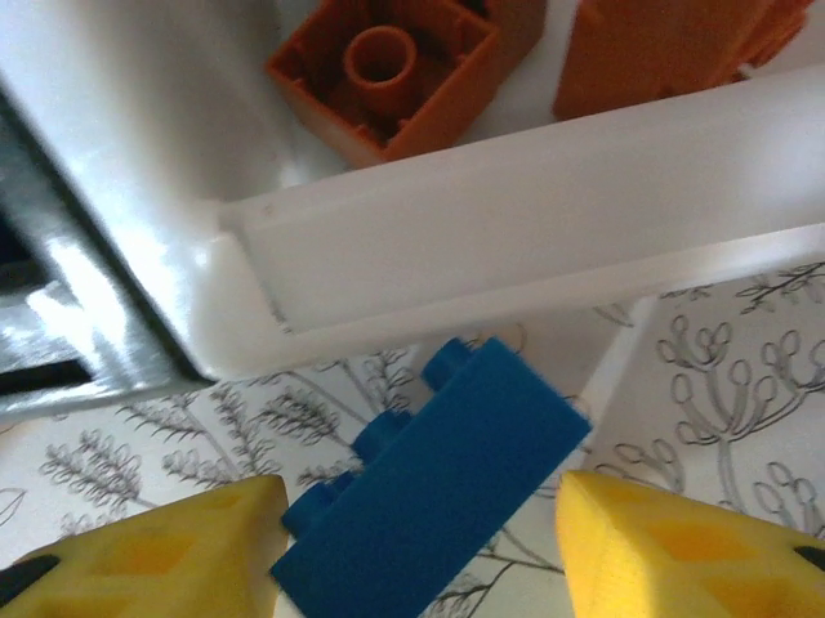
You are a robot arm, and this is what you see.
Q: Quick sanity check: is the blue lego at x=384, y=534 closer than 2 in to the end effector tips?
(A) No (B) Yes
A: B
